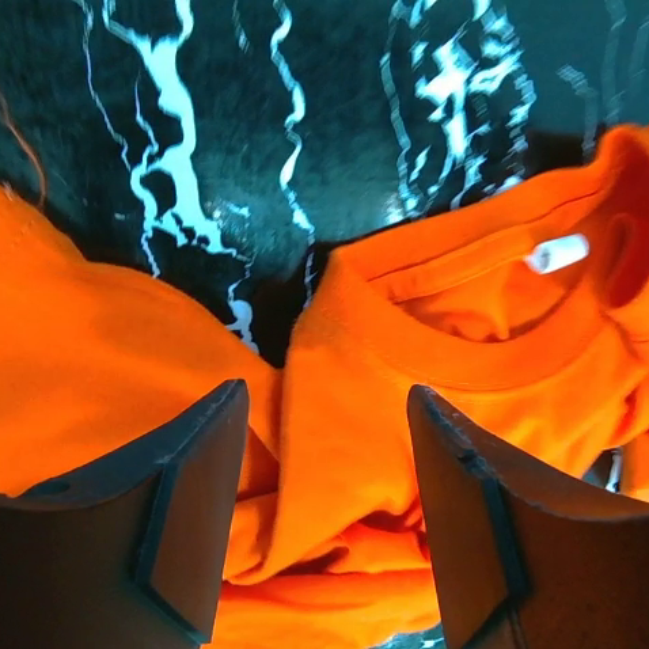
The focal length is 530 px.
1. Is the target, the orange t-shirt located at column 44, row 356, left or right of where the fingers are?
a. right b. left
b
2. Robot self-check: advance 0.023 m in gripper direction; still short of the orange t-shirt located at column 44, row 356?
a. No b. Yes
a
